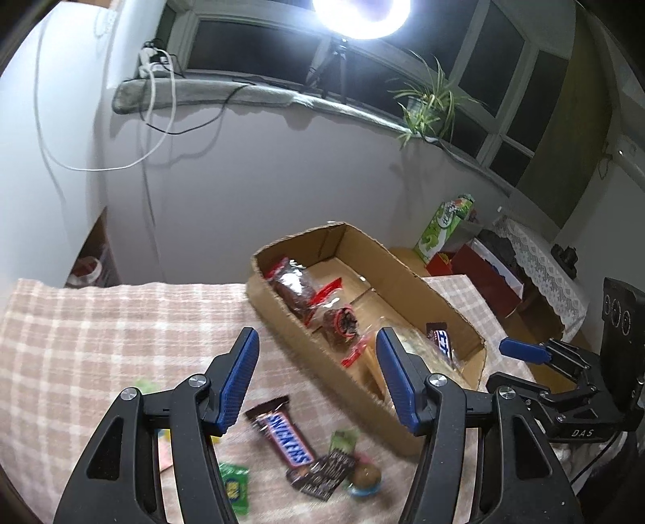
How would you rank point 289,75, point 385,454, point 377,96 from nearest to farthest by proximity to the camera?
1. point 385,454
2. point 289,75
3. point 377,96

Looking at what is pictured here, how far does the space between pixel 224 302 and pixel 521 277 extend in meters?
1.273

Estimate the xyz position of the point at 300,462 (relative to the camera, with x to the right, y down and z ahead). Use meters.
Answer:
(-0.013, 0.148, 0.147)

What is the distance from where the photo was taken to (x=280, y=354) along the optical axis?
9.10 inches

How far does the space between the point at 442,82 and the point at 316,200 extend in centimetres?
55.4

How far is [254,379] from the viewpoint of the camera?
0.671 ft

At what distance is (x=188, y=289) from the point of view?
0.250 metres

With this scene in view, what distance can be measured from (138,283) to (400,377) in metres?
0.844

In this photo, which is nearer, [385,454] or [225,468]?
[225,468]

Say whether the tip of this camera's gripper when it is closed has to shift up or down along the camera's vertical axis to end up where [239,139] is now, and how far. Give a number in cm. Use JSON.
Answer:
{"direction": "up", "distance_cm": 32.7}

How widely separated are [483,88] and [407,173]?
1449mm

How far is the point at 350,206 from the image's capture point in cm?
72.0

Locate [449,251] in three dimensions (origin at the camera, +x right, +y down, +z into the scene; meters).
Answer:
(0.504, -0.064, 0.856)

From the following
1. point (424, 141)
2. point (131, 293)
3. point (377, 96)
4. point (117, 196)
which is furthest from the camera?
point (377, 96)

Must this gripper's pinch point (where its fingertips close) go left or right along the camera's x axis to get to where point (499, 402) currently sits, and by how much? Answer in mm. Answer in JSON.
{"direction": "right", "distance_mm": 59}

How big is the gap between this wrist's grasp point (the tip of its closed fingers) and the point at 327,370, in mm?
82

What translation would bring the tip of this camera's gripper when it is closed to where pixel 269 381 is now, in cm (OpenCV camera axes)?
(-4.5, 6.9, 7.7)

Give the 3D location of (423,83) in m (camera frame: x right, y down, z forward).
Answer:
(0.638, -1.116, 1.085)

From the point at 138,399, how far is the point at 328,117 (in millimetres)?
611

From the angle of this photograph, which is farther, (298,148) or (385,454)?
(298,148)

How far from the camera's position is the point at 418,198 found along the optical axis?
0.778 metres

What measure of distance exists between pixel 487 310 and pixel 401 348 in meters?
0.419

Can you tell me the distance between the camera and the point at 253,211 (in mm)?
633

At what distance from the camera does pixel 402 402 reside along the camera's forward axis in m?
0.074

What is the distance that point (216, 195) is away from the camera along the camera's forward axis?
1.861ft

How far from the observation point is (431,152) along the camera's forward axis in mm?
657

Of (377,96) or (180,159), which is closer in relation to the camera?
(180,159)
